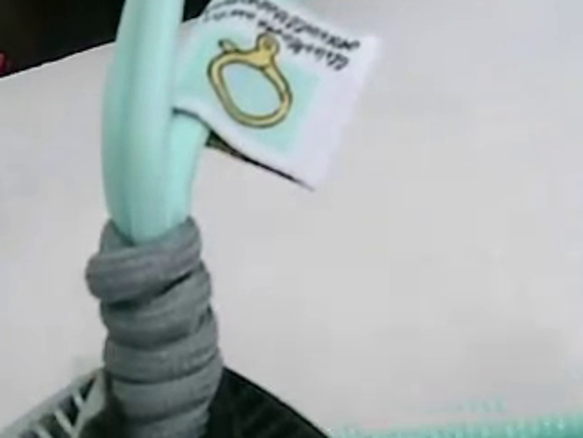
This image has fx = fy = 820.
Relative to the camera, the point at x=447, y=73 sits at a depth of 37.6 centimetres.
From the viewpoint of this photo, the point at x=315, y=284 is 34.7 centimetres away.
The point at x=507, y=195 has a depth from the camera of 35.1 centimetres.
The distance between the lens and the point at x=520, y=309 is 33.3 centimetres.
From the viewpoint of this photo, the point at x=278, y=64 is 11.8 centimetres away.
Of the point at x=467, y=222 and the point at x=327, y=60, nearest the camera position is the point at x=327, y=60.
